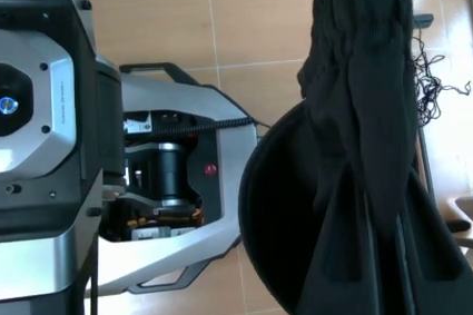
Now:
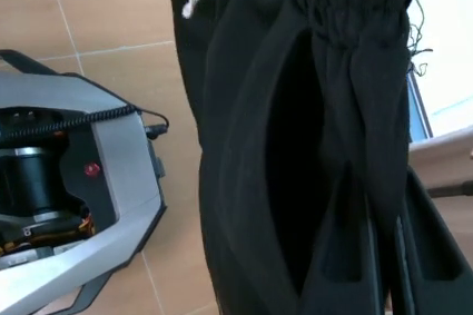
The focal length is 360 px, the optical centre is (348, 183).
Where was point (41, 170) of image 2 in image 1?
[174, 164]
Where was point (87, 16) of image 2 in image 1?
[231, 35]
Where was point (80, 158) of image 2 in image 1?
[203, 158]
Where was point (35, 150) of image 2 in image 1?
[173, 146]
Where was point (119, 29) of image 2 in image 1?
[253, 47]
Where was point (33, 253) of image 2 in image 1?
[157, 230]
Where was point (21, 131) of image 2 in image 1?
[166, 130]
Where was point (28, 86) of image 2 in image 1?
[177, 93]
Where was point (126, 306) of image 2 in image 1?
[216, 290]
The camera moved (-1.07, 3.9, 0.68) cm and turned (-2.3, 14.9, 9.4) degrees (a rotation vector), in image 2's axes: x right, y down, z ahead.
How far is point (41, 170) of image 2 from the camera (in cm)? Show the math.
Same point in image 1: (174, 164)
Lens distortion: too large to triangulate
Estimated depth ≈ 81.8 cm
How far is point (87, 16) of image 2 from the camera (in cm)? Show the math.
Same point in image 1: (231, 35)
Lens distortion: too large to triangulate
Estimated depth ≈ 107.7 cm
